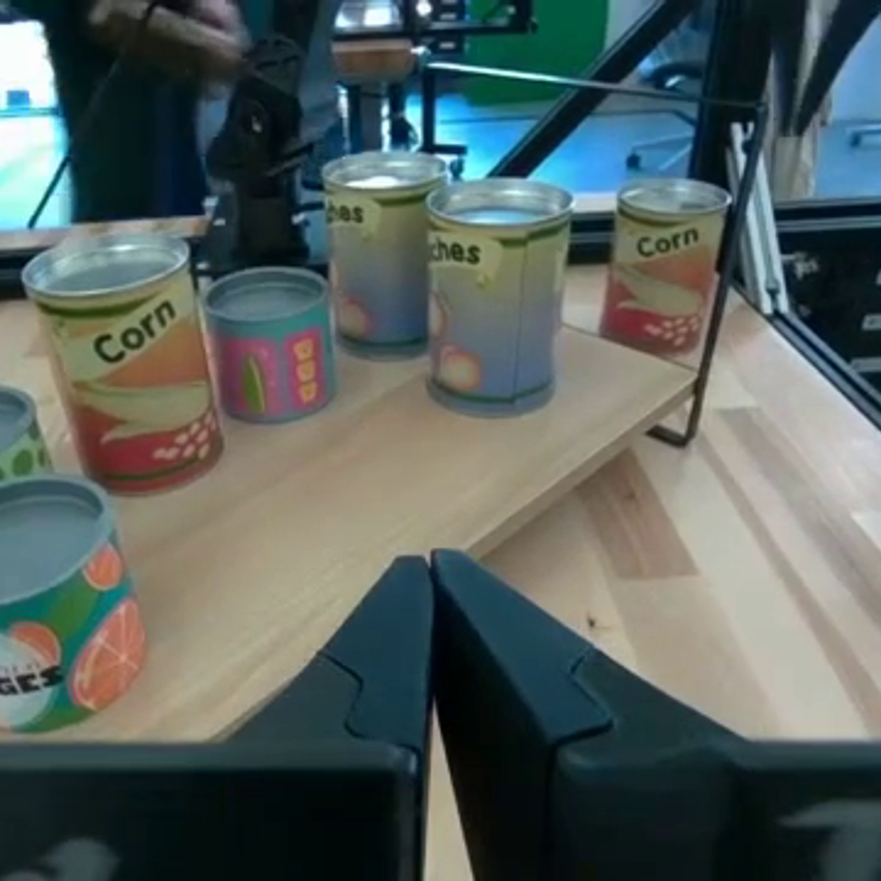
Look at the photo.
For the next grasp on the orange can near (x=111, y=289), shift left or shift right?
The orange can near (x=111, y=289)? left.
Follow the gripper's pointing line: does it get within 2 cm of the silvery-topped can near (x=378, y=182)? Reply YES or NO.
NO
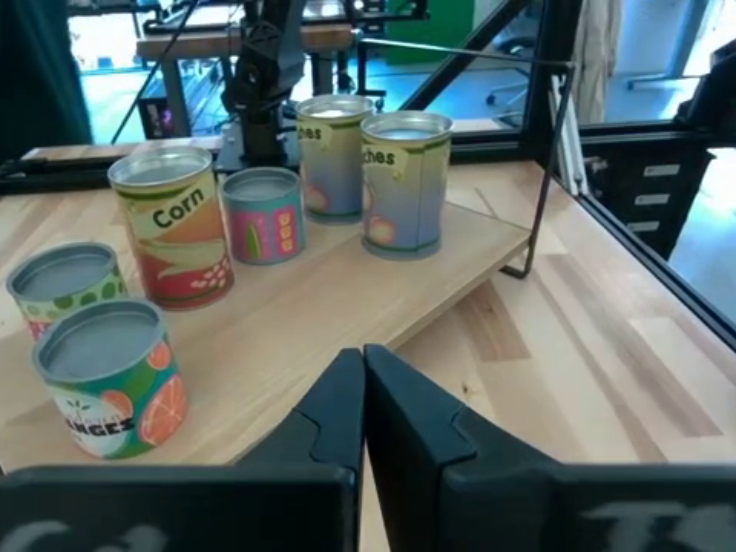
For the next grasp on the orange can near (x=163, y=181), shift left or shift right?
The orange can near (x=163, y=181)? left.
